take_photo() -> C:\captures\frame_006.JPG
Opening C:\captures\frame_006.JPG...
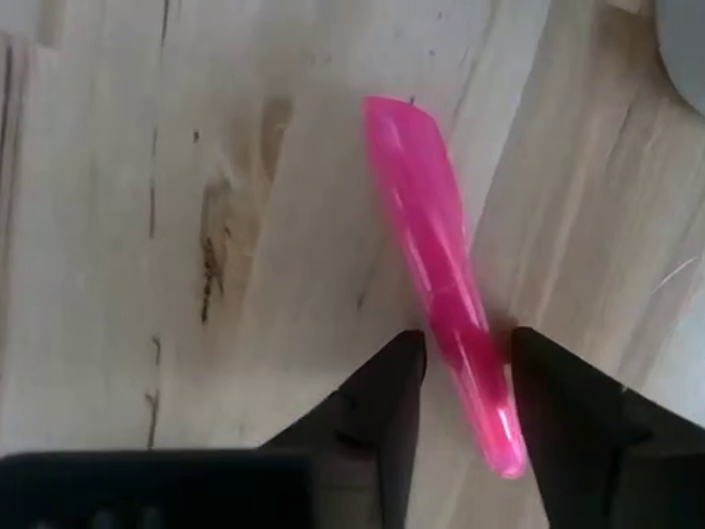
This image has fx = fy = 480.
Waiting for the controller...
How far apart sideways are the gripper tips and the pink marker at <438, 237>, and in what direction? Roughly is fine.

Left: 8 mm.

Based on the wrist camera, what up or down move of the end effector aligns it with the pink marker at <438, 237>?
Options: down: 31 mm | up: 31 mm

up: 31 mm

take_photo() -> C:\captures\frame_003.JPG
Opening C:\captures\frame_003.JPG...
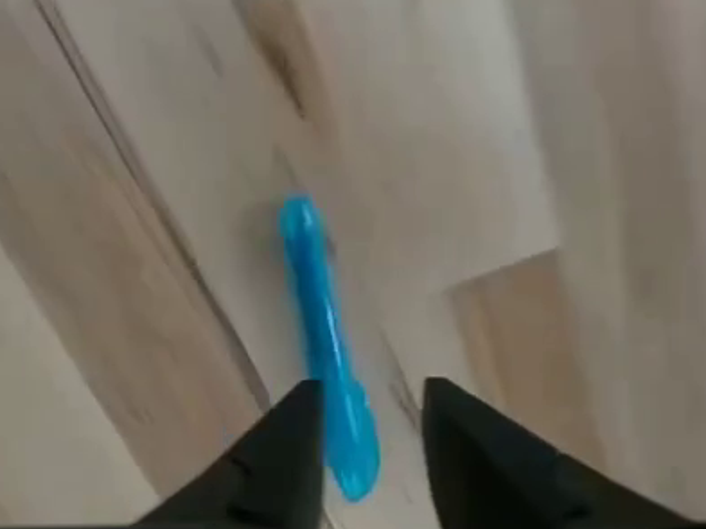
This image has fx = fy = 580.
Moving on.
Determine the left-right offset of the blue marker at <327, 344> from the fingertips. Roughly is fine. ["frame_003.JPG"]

Left: 9 mm.

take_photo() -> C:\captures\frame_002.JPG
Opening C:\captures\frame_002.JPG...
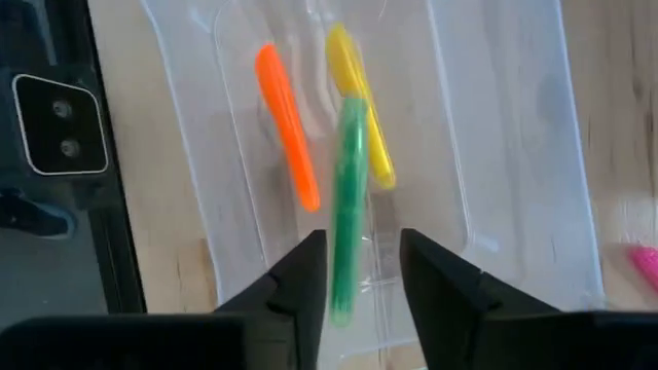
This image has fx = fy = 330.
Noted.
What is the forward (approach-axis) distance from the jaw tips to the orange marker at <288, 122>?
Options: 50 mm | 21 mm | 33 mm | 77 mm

77 mm

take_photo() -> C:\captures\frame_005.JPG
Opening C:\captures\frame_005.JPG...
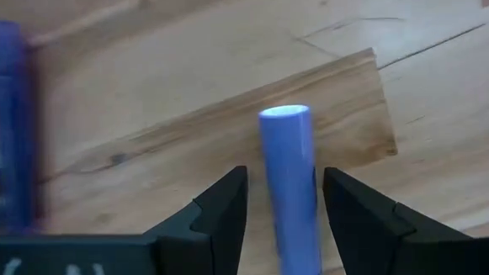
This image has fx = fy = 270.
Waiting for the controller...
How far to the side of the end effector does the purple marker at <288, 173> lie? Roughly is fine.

Left: 2 mm.

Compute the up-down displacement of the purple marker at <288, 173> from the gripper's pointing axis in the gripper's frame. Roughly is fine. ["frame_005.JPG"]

Up: 11 mm.

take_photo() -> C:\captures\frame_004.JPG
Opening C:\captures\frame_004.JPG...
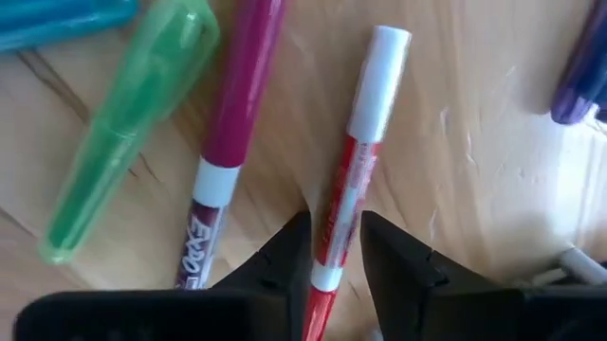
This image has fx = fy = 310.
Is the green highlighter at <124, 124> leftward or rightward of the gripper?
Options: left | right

left

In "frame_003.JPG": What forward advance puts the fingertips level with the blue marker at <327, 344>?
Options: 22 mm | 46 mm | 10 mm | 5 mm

46 mm

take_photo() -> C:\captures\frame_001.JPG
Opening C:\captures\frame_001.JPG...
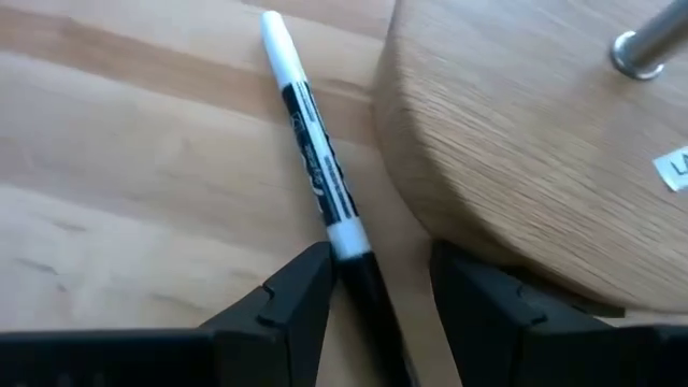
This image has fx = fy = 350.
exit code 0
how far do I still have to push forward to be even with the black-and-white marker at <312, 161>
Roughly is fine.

7 mm.

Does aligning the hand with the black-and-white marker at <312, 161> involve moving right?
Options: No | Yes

No

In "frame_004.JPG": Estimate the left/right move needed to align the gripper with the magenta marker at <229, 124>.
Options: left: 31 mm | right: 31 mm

left: 31 mm

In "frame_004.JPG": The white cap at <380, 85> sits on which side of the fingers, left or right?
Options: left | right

right

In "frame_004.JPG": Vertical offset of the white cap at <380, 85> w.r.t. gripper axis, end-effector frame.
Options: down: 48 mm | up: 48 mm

up: 48 mm

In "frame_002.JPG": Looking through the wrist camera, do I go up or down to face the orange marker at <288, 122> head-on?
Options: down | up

up

